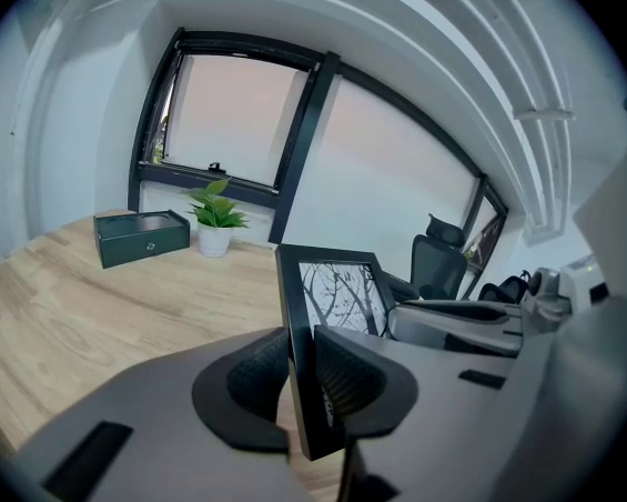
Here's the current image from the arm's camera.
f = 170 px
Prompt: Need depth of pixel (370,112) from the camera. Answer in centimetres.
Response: 80.6 cm.

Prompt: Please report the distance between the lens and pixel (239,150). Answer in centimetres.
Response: 81.1 cm.

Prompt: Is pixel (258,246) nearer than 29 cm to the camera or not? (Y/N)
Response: N.

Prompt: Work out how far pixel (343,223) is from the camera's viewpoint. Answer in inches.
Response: 40.6 in.

